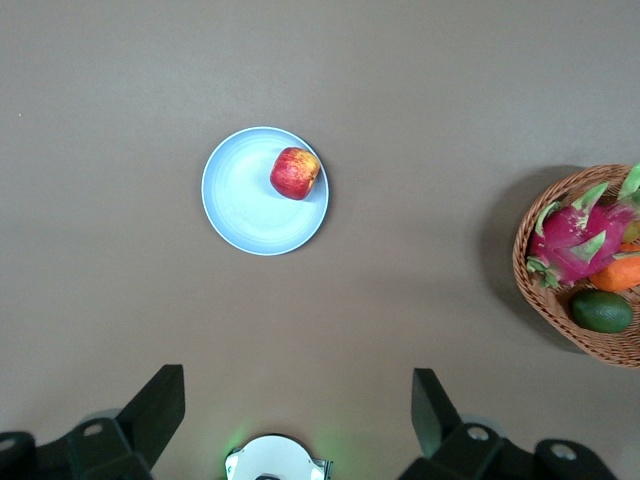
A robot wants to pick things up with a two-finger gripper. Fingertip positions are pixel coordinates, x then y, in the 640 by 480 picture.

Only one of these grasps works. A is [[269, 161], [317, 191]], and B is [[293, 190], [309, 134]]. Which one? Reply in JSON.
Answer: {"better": "A", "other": "finger_hits_object"}

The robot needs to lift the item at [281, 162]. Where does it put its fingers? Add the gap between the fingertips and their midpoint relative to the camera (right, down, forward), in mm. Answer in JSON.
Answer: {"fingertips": [[269, 161], [320, 185]], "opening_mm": 83, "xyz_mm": [-41, -104, 569]}

